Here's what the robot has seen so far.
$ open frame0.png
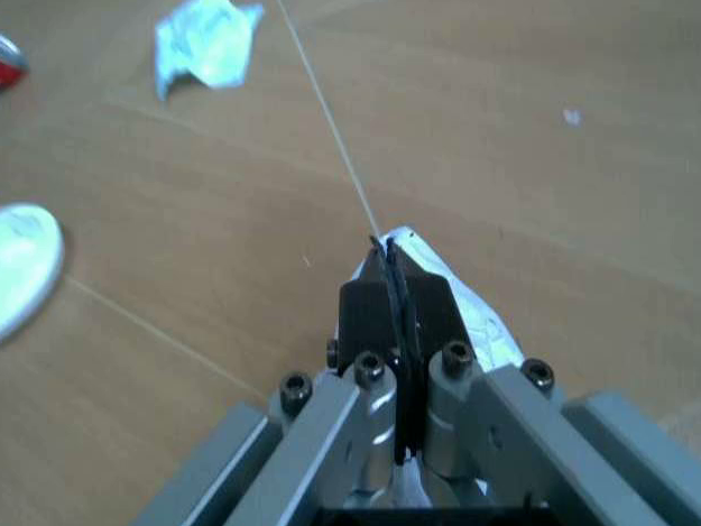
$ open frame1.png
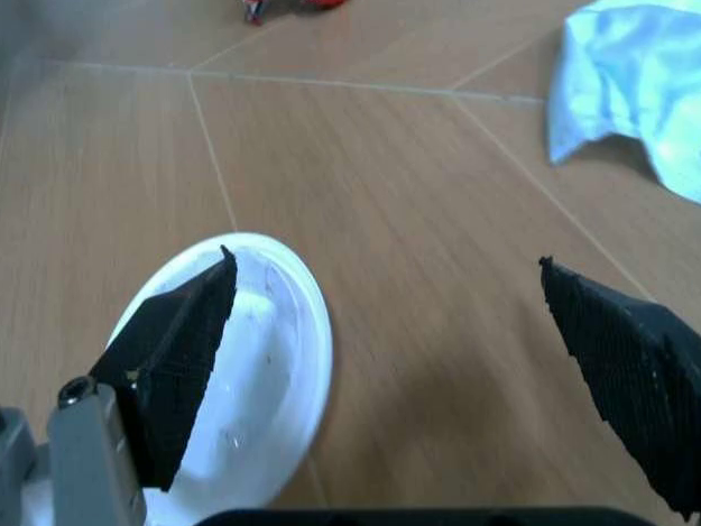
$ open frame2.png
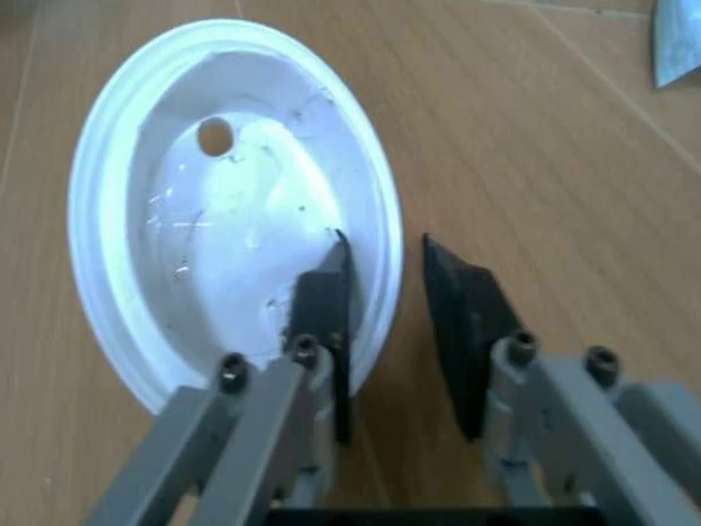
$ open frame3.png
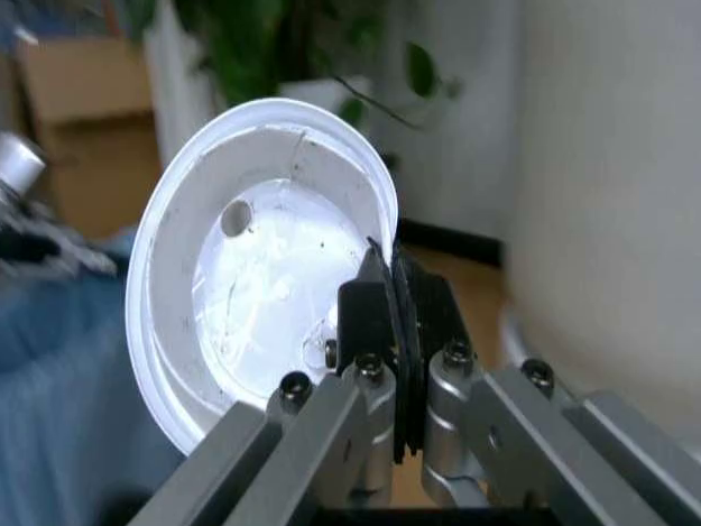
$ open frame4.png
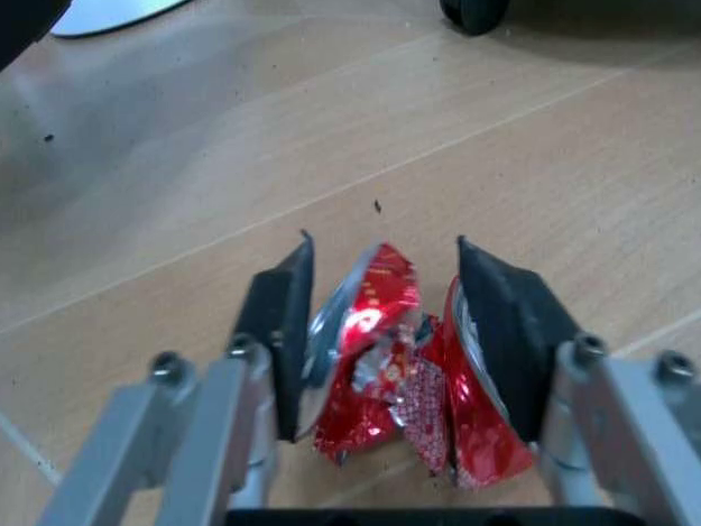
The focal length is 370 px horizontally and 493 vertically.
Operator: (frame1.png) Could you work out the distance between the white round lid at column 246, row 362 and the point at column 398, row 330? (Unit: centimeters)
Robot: 6.9 cm
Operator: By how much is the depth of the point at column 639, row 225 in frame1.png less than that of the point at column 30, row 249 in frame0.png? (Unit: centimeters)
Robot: 8.3 cm
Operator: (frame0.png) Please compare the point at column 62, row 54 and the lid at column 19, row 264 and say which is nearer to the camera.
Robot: The lid at column 19, row 264
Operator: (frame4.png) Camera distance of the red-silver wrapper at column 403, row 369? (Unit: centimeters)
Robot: 12.5 cm
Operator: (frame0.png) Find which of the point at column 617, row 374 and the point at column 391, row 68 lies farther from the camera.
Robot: The point at column 391, row 68
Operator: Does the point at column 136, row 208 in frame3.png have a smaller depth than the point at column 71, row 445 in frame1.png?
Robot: Nope
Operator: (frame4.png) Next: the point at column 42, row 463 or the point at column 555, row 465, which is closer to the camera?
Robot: The point at column 555, row 465
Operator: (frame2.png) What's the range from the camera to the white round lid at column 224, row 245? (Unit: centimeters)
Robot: 13.9 cm
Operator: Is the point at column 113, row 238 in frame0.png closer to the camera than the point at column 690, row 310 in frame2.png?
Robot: Nope
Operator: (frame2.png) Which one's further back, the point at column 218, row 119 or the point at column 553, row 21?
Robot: The point at column 553, row 21
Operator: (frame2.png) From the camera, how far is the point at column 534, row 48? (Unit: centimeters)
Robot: 17.2 cm
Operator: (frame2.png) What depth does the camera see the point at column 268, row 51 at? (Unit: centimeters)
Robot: 13.4 cm
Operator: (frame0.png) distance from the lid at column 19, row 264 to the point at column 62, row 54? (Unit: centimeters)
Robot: 21.2 cm
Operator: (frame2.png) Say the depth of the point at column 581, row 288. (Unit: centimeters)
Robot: 12.2 cm
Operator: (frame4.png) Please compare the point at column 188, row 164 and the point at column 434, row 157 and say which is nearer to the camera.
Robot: The point at column 434, row 157
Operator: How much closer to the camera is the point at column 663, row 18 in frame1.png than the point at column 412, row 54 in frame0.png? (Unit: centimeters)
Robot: 11.3 cm
